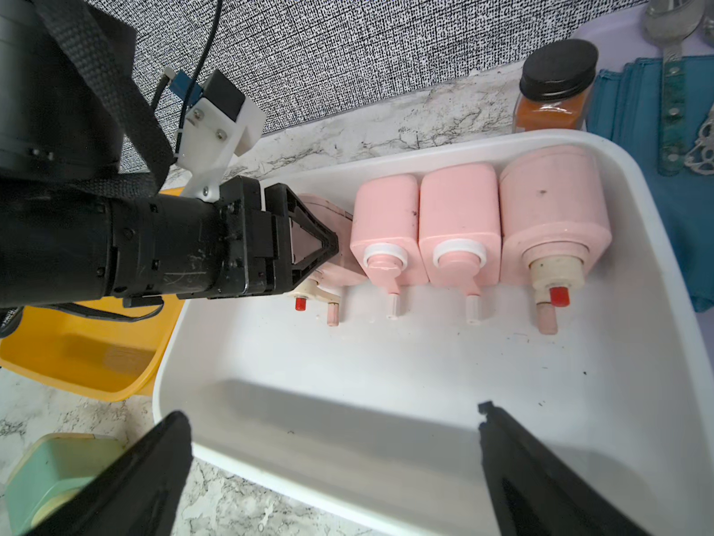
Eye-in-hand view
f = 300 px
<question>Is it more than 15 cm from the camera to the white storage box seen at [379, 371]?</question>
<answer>Yep.</answer>
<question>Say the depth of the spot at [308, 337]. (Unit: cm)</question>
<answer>30.8 cm.</answer>
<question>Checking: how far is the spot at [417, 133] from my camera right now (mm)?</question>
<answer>389 mm.</answer>
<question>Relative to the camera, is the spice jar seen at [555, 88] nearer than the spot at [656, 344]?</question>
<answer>Nope.</answer>
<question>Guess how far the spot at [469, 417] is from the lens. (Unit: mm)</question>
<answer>231 mm.</answer>
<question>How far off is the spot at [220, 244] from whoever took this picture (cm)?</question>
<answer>16.7 cm.</answer>
